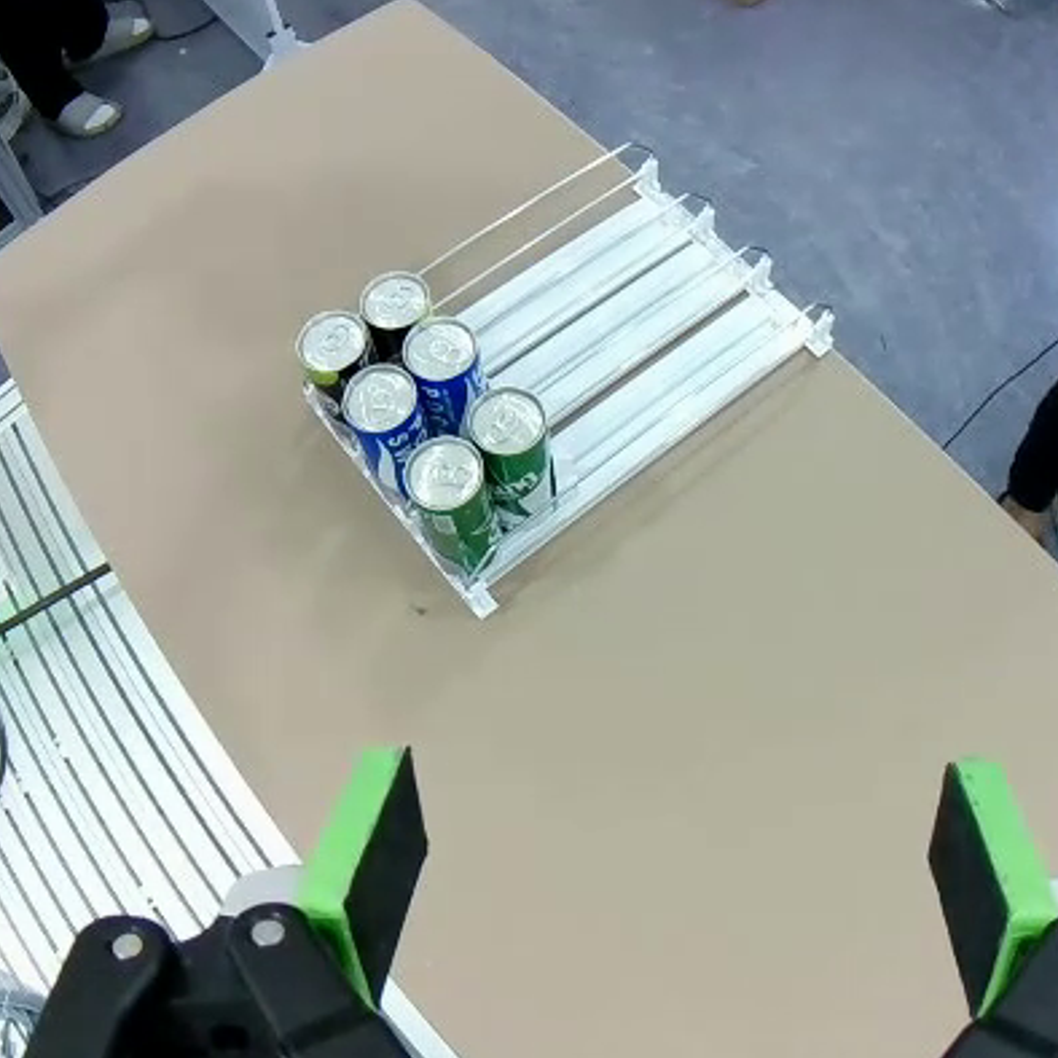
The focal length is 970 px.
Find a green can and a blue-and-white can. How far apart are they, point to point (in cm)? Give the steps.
Green can: pixel (506, 422), depth ≈ 62.2 cm
Blue-and-white can: pixel (379, 404), depth ≈ 62.2 cm
Difference across the image ≈ 8.7 cm
Depth difference = 62.2 - 62.2 = 0.0 cm
Total distance = √(difference across the image² + depth difference²) = √(8.7² + 0.0²) = 8.7 cm
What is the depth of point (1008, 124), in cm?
216.2
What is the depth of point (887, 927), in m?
0.64
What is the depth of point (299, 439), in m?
0.77
